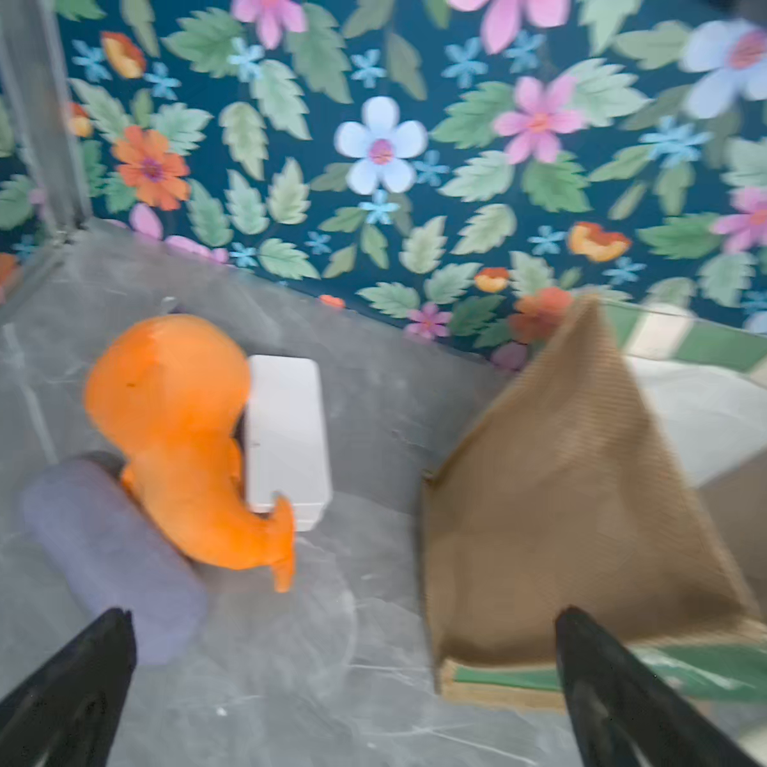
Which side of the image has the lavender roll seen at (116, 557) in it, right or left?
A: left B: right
A
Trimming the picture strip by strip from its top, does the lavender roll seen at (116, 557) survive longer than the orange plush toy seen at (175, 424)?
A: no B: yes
B
